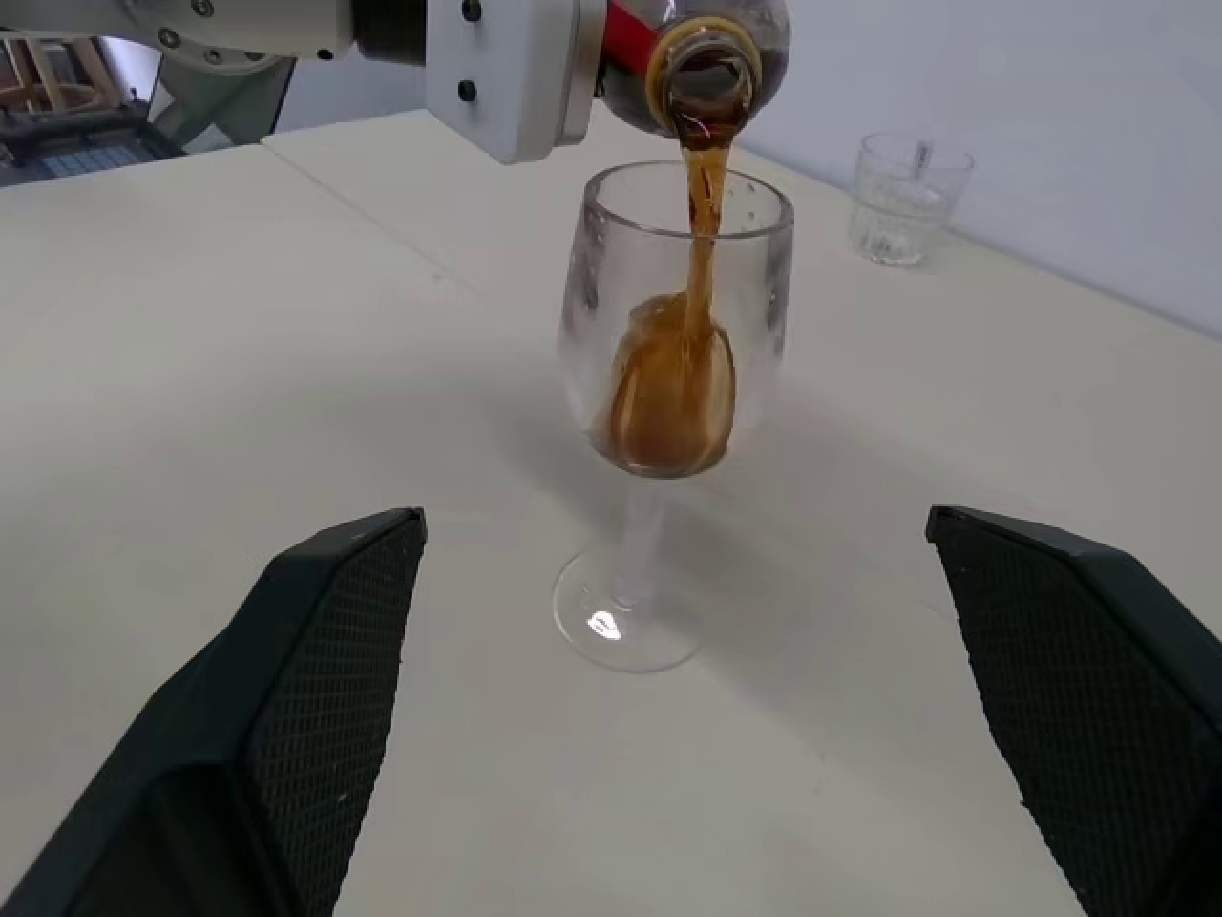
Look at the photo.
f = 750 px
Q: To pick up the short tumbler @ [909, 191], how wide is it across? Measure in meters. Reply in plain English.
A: About 0.07 m, judging by the image.
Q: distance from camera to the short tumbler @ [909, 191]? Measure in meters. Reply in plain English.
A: That's 0.55 m.
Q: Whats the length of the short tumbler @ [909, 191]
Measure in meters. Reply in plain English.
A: I'd say 0.10 m.
